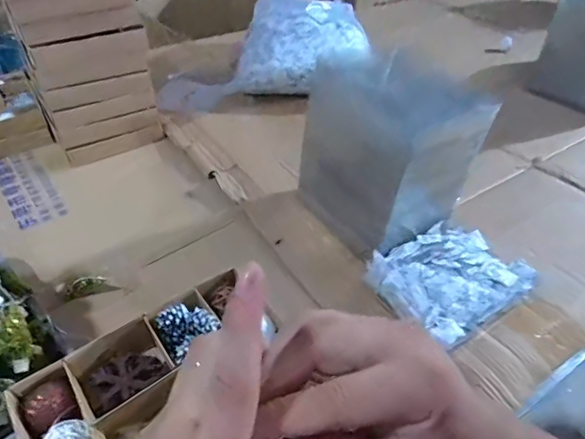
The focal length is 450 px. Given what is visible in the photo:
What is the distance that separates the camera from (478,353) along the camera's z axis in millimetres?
613

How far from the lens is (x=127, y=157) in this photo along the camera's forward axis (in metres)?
0.861

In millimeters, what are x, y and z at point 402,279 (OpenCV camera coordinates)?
(159, 86, 659)

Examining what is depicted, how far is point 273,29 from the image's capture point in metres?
1.051

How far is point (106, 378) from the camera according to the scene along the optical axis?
367 millimetres

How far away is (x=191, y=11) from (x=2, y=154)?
1.191 metres

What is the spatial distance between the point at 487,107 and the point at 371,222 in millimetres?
227

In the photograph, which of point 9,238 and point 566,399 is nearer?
point 9,238

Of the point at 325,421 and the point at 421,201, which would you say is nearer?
the point at 325,421

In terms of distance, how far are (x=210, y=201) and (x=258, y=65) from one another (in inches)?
16.28

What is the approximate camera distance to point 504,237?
1.055m

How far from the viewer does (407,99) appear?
69.2cm

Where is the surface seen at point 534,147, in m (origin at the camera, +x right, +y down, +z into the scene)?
(0.534, -0.158, 1.027)

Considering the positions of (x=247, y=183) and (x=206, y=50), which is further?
(x=206, y=50)

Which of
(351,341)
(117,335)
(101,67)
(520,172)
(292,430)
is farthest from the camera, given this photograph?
(520,172)

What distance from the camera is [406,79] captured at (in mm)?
708

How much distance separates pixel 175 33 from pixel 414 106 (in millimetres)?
1441

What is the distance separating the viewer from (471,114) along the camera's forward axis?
0.655 m

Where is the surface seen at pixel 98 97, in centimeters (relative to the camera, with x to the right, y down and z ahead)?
(-37.3, -23.3, 86.5)

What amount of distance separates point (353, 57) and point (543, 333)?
0.697 metres

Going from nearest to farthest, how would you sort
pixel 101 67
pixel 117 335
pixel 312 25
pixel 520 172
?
pixel 117 335, pixel 101 67, pixel 520 172, pixel 312 25

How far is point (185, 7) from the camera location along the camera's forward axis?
185.3 centimetres

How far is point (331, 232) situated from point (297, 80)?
1.533 ft
